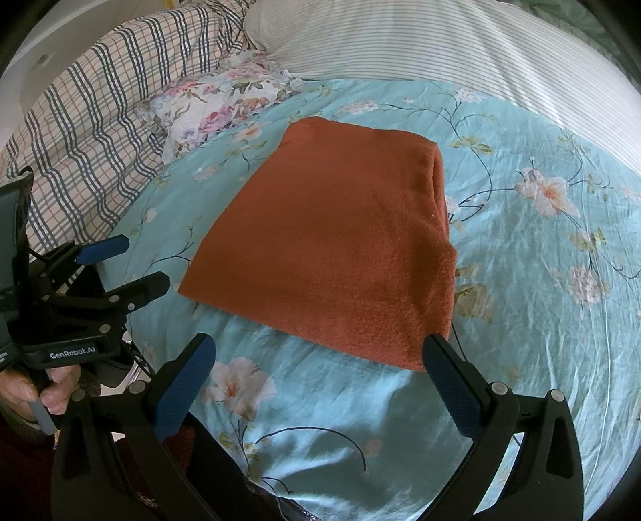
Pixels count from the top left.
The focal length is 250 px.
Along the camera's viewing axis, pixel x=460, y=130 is 0.314 meters out.
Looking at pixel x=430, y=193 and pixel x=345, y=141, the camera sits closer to pixel x=430, y=193.
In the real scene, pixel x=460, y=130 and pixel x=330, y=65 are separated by 0.408 meters, point to point.
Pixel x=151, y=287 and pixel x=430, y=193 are 0.245 meters apart.
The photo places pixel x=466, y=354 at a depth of 0.150 meters.
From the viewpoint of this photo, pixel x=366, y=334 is 0.155 meters away.
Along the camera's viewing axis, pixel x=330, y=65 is 0.496 meters out.
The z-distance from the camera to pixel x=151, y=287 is 0.143 meters.
